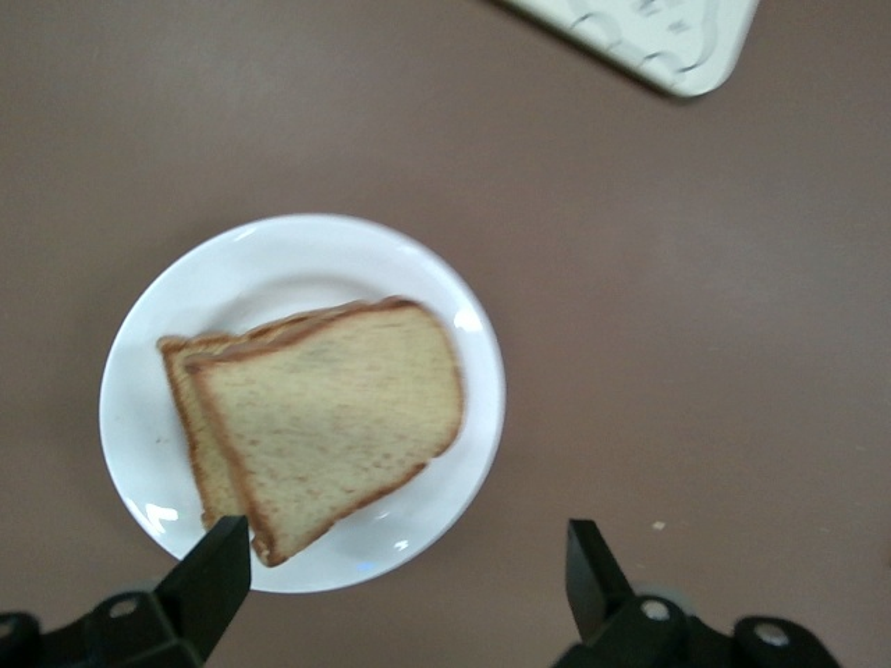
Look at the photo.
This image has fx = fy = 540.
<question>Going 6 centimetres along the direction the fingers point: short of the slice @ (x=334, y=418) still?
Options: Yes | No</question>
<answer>Yes</answer>
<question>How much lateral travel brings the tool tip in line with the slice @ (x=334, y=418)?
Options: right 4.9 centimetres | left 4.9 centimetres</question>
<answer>left 4.9 centimetres</answer>
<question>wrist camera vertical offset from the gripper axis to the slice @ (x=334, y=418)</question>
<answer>Up 0.1 centimetres.</answer>
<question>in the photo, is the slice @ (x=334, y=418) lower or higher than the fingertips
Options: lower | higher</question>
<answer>higher</answer>
